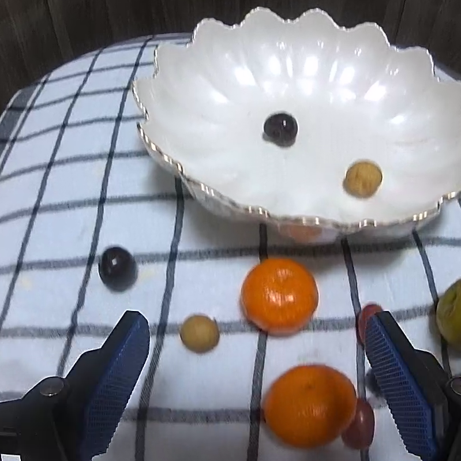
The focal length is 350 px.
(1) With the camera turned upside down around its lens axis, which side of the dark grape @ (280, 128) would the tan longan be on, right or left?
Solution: left
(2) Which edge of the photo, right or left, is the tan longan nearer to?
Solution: right
